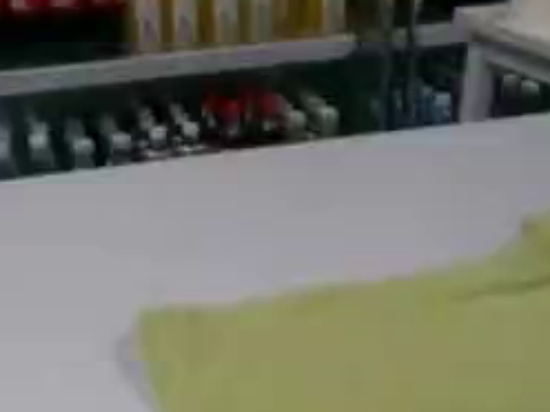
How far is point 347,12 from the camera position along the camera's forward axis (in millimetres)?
1477

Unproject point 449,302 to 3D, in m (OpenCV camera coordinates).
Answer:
(0.108, 0.061, 0.467)

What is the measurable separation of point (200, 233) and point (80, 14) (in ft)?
2.899

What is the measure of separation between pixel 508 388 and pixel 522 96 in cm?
138.0

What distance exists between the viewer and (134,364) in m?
0.403

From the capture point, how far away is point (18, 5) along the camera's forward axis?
1.244 metres

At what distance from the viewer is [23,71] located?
126.8cm

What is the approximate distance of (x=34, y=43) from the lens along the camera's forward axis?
1.318 meters

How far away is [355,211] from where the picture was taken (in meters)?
0.592

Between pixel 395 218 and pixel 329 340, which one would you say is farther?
pixel 395 218

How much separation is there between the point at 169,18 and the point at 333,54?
0.329 m

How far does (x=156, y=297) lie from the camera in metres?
0.470

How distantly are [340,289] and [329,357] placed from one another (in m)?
0.077

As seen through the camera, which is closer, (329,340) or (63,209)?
(329,340)

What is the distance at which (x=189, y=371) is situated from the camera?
39.7 centimetres

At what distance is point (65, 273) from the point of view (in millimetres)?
500

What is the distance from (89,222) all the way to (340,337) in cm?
24.5

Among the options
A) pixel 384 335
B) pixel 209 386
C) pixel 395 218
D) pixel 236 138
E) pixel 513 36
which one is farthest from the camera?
pixel 236 138

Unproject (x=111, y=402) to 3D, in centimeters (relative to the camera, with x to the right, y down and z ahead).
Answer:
(-8.6, 10.3, 37.2)

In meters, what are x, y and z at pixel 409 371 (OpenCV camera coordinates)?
(0.072, 0.091, 0.400)

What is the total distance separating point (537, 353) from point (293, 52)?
1092 mm

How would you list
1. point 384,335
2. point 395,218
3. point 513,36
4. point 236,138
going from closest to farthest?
point 384,335 → point 395,218 → point 513,36 → point 236,138

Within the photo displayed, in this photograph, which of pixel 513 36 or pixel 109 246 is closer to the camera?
pixel 109 246
